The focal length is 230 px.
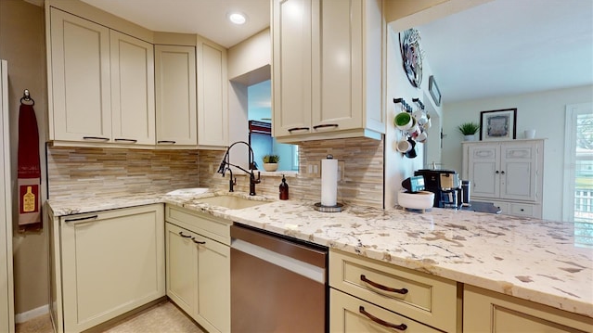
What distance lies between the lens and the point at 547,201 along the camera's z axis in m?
3.83

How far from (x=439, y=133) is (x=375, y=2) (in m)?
3.06

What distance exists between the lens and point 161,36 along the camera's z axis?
6.86 ft

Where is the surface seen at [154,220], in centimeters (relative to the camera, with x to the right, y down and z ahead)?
(-113, 43, 186)

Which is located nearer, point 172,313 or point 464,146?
point 172,313

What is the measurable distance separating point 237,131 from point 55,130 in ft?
4.43

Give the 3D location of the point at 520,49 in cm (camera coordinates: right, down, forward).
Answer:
(228, -119, 239)

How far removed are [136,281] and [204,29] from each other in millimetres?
2127

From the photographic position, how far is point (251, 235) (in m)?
1.22

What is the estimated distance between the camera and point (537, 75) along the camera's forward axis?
315 cm

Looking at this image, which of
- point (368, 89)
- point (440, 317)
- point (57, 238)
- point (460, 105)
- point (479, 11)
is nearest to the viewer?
point (440, 317)

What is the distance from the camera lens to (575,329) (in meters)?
0.55

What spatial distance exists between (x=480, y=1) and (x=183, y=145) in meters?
2.28

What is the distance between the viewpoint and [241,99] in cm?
248

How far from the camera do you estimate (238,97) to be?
2.44 metres

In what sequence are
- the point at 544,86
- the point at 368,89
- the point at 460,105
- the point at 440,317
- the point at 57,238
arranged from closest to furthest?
the point at 440,317 < the point at 368,89 < the point at 57,238 < the point at 544,86 < the point at 460,105

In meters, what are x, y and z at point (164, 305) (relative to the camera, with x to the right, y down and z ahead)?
(-1.10, 1.16, 1.95)

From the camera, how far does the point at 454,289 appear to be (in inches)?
26.8

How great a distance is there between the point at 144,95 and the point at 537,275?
2.59 metres

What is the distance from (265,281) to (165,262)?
3.96 ft

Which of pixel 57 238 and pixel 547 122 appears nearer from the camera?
pixel 57 238

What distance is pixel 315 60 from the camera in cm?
133

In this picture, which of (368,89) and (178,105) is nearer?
(368,89)
